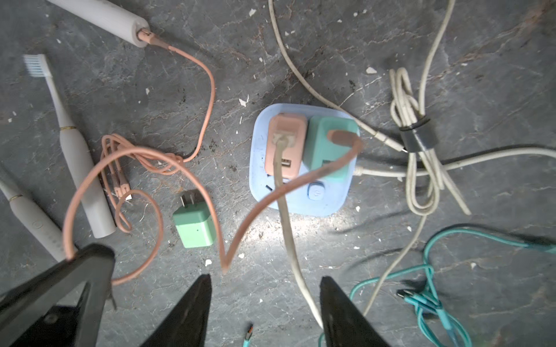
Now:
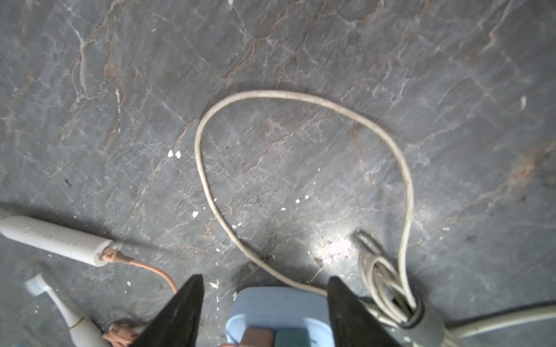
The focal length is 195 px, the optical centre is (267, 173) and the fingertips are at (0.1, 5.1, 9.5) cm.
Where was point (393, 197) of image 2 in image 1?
[435, 24]
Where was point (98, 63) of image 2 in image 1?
out of view
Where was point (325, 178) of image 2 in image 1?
out of view
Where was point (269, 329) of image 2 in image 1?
[303, 116]
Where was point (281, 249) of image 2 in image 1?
[322, 67]
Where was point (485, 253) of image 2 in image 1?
[485, 92]
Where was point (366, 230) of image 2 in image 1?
[402, 57]
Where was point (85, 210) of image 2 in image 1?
out of view
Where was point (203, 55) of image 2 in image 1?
out of view
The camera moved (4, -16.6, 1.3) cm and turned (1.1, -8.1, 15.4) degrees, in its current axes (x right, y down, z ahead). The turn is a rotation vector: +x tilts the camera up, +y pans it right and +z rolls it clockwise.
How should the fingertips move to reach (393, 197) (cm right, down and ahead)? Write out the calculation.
Same point in image 1: (435, 24)
Lens distortion: small
Without the rotation = (435, 24) rotated by (-1.1, 8.1, -15.4) degrees = (432, -36)
Disparity in y = -36 - 197 = -233 px
Pixels from centre = -36 - 173 = -209 px
Depth = (focal length · move down - pixels from centre · move ahead) / disparity = (195 · (-16.6) - (-209) · 1.3) / (-233) = (-3237 - (-271.7)) / (-233) = -2965.3 / (-233) = 12.7 cm
Right of the camera ≈ 8.2 cm
Down from the camera ≈ 1.4 cm
Offset = (right, down, depth) - fingertips = (8.2, 1.4, 12.7) - (0.1, 5.1, 9.5) = (8.1, -3.7, 3.2) cm
Would closing now pinch that exact spot? no
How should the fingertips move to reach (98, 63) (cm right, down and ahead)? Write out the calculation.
Same point in image 1: out of view, so can't triangulate
Depth ≈ 15.0 cm
Right of the camera ≈ -13.0 cm
Down from the camera ≈ -8.0 cm
Offset = (right, down, depth) - fingertips = (-13.0, -8.0, 15.0) - (0.1, 5.1, 9.5) = (-13.1, -13.1, 5.5) cm
Would closing now pinch that exact spot? no
